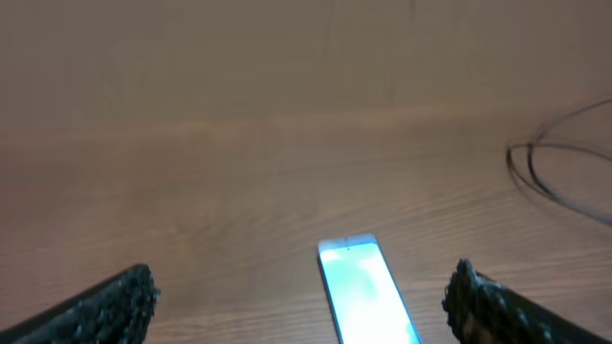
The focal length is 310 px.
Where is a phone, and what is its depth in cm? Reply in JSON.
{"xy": [373, 320], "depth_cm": 31.2}
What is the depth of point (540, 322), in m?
0.064
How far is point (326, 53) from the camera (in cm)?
55.9
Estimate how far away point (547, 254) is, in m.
0.383
